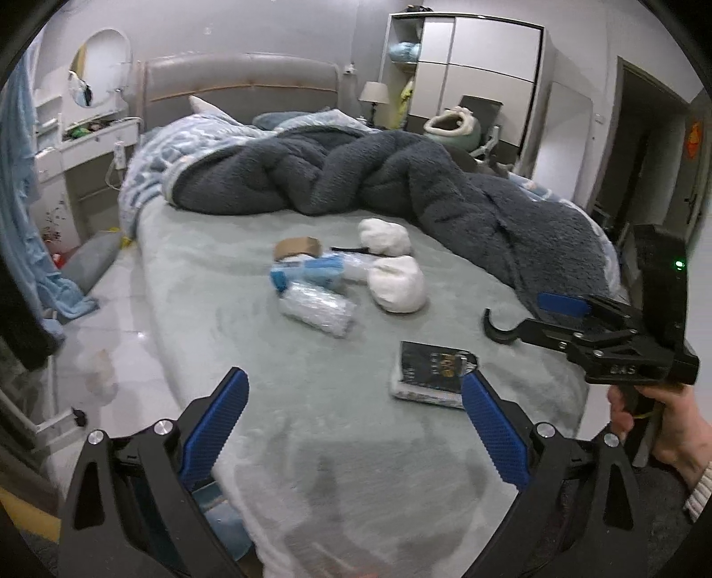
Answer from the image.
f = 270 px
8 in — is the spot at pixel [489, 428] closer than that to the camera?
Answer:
Yes
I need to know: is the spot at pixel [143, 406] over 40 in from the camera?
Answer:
No
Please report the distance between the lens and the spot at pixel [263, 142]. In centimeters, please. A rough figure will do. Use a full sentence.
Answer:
The spot at pixel [263, 142] sits 40 cm from the camera.
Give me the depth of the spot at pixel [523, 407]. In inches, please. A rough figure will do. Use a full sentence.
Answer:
The camera is separated from the spot at pixel [523, 407] by 8 in.
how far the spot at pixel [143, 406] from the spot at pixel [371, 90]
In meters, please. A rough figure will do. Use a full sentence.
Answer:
The spot at pixel [143, 406] and the spot at pixel [371, 90] sit about 2.65 m from each other.
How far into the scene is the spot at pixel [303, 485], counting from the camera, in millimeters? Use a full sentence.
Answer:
From where the picture was taken, the spot at pixel [303, 485] is about 148 mm away.
